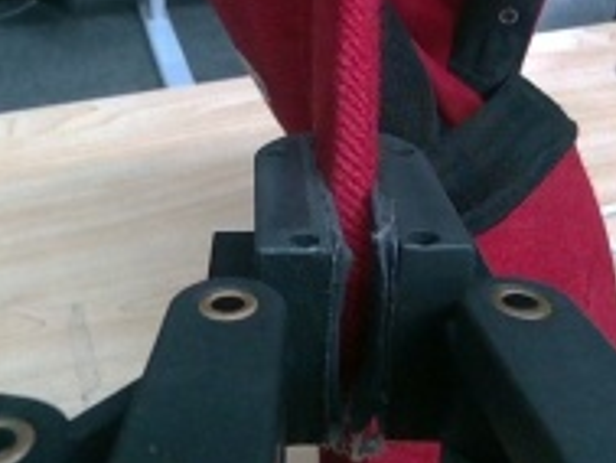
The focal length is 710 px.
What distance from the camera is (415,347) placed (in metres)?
0.085

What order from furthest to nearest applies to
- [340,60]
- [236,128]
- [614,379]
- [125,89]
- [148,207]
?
1. [125,89]
2. [236,128]
3. [148,207]
4. [340,60]
5. [614,379]

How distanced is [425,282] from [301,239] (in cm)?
1.5

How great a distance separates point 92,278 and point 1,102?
1.218m

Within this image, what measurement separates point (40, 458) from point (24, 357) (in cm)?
31.3

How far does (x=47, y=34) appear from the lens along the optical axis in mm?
1646

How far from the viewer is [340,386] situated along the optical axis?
0.297 feet

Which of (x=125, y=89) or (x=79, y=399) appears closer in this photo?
(x=79, y=399)

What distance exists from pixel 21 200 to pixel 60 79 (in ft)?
3.934

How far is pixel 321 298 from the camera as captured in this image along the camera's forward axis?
8.2 centimetres

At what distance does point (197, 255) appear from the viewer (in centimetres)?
39.9

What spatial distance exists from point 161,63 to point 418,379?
1528 mm

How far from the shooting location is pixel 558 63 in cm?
58.3

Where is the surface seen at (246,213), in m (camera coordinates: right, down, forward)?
(-0.038, -0.011, 0.426)

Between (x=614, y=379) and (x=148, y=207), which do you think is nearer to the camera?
(x=614, y=379)

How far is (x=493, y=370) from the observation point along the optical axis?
68 millimetres

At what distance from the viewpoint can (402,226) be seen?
85 millimetres

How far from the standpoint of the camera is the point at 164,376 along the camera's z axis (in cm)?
6.4

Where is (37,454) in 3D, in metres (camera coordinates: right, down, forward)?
(-0.022, 0.018, 0.057)

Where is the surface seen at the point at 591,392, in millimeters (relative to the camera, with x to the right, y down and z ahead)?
(24, 14, 63)

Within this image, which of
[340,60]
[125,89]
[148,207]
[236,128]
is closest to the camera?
[340,60]

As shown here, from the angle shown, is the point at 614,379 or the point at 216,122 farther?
the point at 216,122

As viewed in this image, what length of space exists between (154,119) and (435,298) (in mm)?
429
